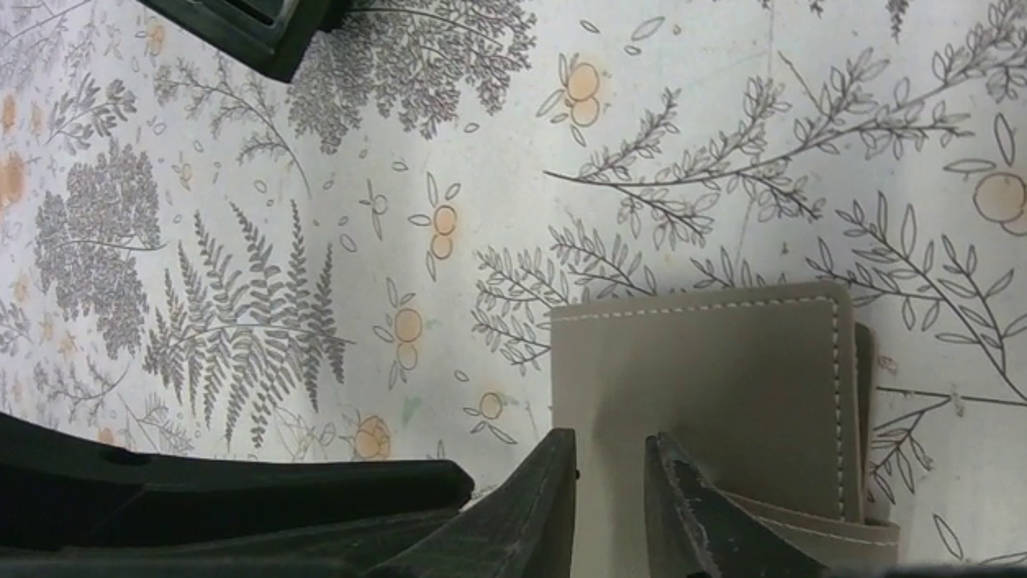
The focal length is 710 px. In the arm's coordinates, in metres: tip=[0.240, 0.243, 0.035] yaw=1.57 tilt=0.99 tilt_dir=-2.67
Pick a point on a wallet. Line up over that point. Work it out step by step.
Wallet: pixel (724, 369)
Going straight down, the gripper lands at: (640, 441)
Error right in the image ≈ 0.020 m
Error up in the image ≈ 0.017 m
Image right, in the arm's axes = (cos(yaw), sin(yaw)) = (cos(1.57), sin(1.57)) = (0.001, 1.000)
Image up, in the arm's axes = (-sin(yaw), cos(yaw)) = (-1.000, 0.001)
Move = error right × image right + error up × image up = 0.020 × (0.001, 1.000) + 0.017 × (-1.000, 0.001) = (-0.017, 0.020) m
New position = tip + move = (0.240, 0.243) + (-0.017, 0.020) = (0.223, 0.263) m
Length of the move = √((-0.017)² + 0.020²) = 0.026 m
Lined up before moving (within 0.02 m)? 0.026 ≥ 0.02, so no
